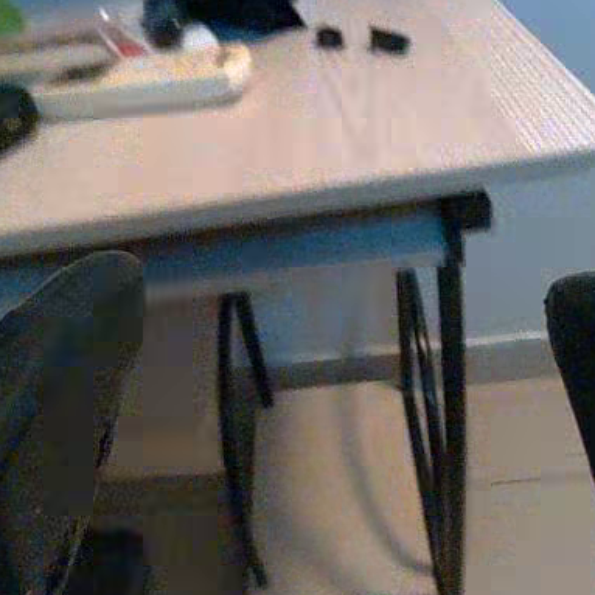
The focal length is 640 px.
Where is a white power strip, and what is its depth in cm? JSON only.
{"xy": [207, 75], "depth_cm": 36.4}
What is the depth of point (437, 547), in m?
0.706
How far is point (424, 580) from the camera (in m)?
0.805
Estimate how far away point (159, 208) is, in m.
0.285
